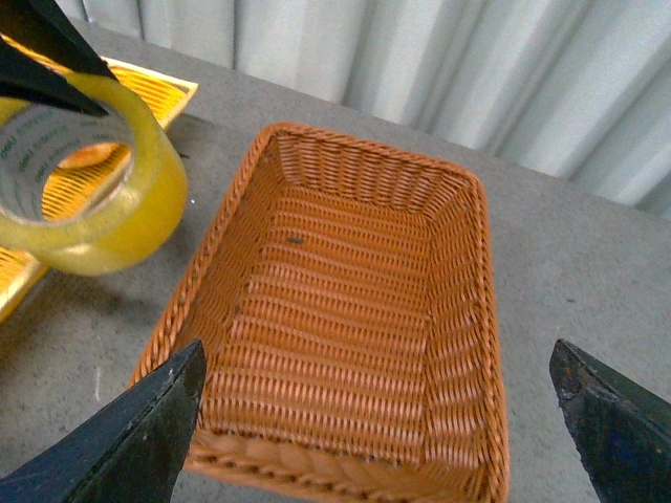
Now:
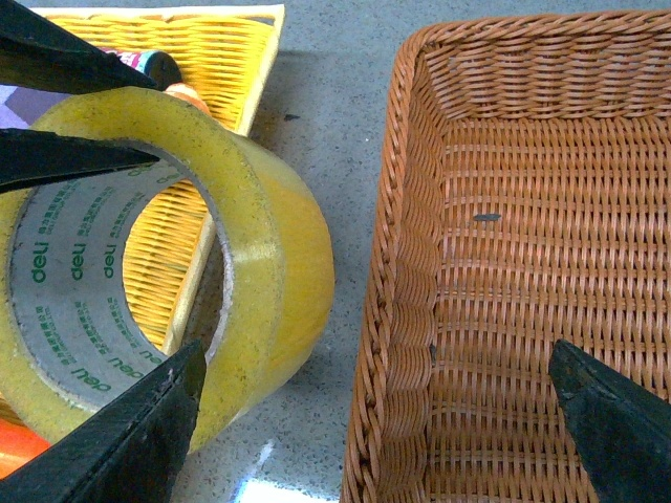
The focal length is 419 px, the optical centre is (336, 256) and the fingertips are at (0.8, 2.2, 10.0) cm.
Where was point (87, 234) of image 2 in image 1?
[38, 149]
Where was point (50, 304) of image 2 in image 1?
[3, 173]
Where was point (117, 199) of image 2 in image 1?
[65, 138]
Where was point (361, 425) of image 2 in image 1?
[170, 316]
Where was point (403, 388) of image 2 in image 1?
[208, 314]
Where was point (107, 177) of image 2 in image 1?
[69, 118]
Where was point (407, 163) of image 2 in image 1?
[248, 188]
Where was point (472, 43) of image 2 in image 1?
[307, 139]
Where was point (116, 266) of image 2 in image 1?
[43, 178]
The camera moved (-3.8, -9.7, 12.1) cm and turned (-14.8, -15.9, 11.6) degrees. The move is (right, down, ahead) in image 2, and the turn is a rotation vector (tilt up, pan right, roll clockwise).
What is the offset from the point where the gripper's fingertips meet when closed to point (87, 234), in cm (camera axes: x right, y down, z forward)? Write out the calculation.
Same point in image 1: (38, 149)
Lens distortion: small
Corrected for the turn = (38, 149) rotated by (14.8, 15.9, -11.6) degrees = (148, 99)
Parallax in y = 99 - 234 = -135 px
Pixels from centre = 99 - 256 = -157 px
Depth = (focal length * move down - pixels from centre * move ahead) / parallax = (419 * (-9.7) - (-157) * 12.1) / (-135) = (-4064.3 - (-1899.7)) / (-135) = -2164.6 / (-135) = 16.0 cm
Right of the camera = (x - centre x) * depth / focal length = (87 - 336) * 16.0 / 419 = -9.5 cm
Down from the camera = (y - centre y) * depth / focal length = (234 - 256) * 16.0 / 419 = -0.8 cm
From the fingertips = (right, down, depth) - fingertips = (-9.5, -0.8, 16.0) - (0.8, 2.2, 10.0) = (-10.3, -3.0, 6.0) cm
Between the fingers? no
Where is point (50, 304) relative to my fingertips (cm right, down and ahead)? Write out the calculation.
Same point in image 1: (3, 173)
Lens distortion: small
Corrected for the turn = (3, 173) rotated by (14.8, 15.9, -11.6) degrees = (130, 130)
Parallax in y = 130 - 304 = -174 px
Pixels from centre = 130 - 256 = -126 px
Depth = (focal length * move down - pixels from centre * move ahead) / parallax = (419 * (-9.7) - (-126) * 12.1) / (-174) = (-4064.3 - (-1524.6)) / (-174) = -2539.7 / (-174) = 14.6 cm
Right of the camera = (x - centre x) * depth / focal length = (50 - 336) * 14.6 / 419 = -10.0 cm
Down from the camera = (y - centre y) * depth / focal length = (304 - 256) * 14.6 / 419 = 1.7 cm
From the fingertips = (right, down, depth) - fingertips = (-10.0, 1.7, 14.6) - (0.8, 2.2, 10.0) = (-10.8, -0.5, 4.6) cm
Between the fingers? no
